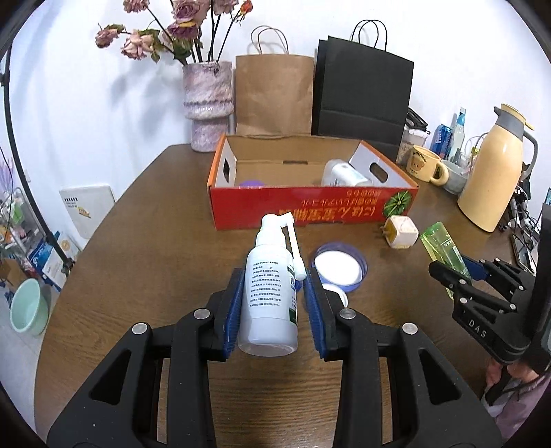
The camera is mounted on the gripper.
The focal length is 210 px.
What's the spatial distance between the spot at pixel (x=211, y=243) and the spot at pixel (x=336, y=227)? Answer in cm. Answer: 18.2 cm
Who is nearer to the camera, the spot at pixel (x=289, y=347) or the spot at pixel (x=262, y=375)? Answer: the spot at pixel (x=289, y=347)
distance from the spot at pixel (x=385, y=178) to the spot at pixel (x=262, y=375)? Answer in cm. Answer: 38.9 cm
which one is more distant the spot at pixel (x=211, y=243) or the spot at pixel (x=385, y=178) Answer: the spot at pixel (x=385, y=178)
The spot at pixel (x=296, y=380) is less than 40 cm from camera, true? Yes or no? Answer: yes
